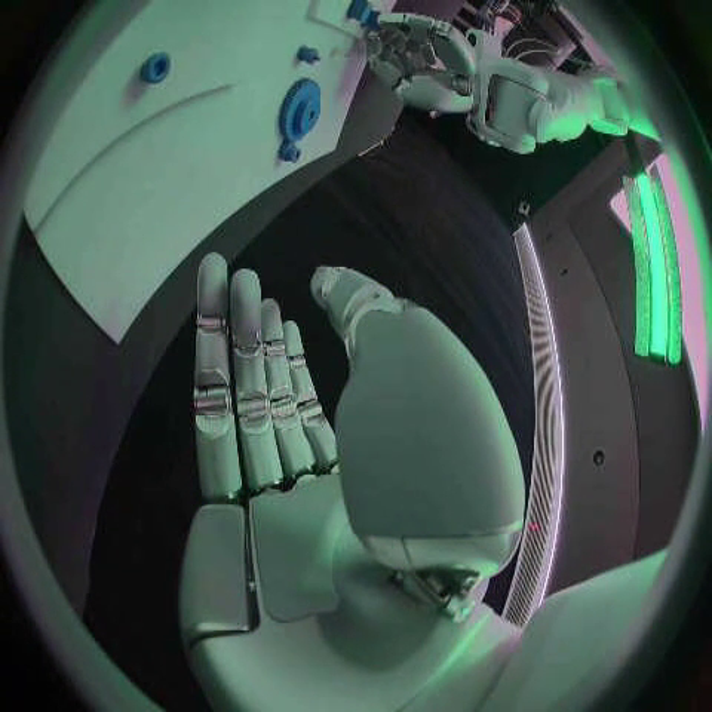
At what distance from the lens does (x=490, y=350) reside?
3.777ft

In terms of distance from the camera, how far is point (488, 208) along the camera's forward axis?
194.9 cm

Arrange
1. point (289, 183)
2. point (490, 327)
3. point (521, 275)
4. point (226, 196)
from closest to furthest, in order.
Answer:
point (226, 196) < point (289, 183) < point (490, 327) < point (521, 275)

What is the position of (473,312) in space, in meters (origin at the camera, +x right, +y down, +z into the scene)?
(0.820, -0.232, 1.166)

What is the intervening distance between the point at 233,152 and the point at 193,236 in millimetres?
72

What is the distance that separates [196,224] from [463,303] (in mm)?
1335

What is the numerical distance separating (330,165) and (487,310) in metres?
1.384

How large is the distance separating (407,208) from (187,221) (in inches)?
52.93

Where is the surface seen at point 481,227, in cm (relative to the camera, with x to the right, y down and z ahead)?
(133.8, -104.8, 162.1)

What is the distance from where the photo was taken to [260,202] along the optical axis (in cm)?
23.2

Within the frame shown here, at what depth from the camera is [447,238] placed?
126.1cm

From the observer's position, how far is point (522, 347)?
1.410 meters

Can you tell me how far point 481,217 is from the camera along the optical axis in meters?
1.718

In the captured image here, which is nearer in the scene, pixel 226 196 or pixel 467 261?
pixel 226 196

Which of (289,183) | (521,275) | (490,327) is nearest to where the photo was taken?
(289,183)

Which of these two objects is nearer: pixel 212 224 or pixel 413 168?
pixel 212 224

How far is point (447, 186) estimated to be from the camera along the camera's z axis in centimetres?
155.0

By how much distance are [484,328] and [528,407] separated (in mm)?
775

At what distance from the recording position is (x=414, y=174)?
135.3 cm

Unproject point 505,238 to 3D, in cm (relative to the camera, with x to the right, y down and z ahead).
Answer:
(198.0, -120.8, 193.0)

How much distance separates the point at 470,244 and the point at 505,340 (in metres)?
0.699

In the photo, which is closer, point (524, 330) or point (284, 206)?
point (284, 206)

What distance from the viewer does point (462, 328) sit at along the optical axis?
1073 mm
